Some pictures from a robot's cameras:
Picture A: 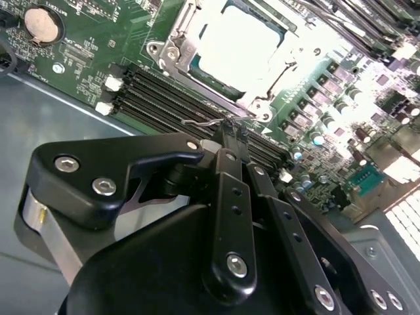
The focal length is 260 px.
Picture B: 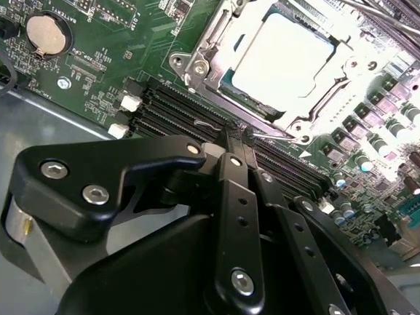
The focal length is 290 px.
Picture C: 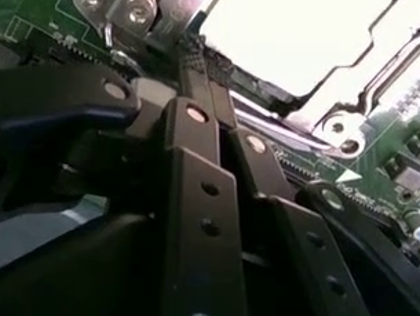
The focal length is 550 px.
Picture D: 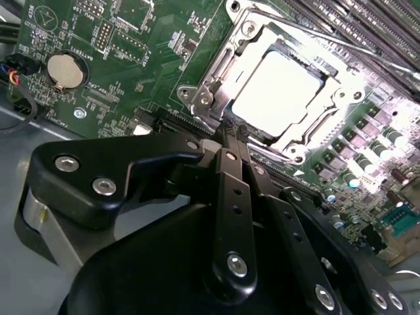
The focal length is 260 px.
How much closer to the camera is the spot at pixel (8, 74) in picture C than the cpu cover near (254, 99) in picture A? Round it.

9 cm

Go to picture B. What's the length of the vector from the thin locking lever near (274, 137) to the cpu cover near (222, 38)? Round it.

7 cm

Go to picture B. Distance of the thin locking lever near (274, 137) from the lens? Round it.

19 cm

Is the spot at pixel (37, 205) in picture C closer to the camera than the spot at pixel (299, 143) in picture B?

yes

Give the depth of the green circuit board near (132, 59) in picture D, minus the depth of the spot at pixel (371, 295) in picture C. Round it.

5 cm

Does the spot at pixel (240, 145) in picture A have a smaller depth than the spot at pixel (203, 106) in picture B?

yes

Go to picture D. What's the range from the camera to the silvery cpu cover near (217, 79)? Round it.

15 cm

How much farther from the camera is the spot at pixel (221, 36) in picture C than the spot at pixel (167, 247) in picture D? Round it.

8 cm

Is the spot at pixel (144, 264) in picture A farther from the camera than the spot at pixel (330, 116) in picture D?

no

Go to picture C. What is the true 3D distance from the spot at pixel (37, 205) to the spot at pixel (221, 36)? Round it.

7 cm

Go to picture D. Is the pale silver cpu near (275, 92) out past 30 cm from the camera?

no

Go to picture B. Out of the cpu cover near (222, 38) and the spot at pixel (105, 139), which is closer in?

the cpu cover near (222, 38)

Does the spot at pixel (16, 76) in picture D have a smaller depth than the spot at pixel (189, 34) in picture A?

yes

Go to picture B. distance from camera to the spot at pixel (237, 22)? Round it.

15 cm

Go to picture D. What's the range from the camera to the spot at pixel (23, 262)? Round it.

23 cm

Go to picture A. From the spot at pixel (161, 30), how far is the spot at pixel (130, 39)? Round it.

2 cm

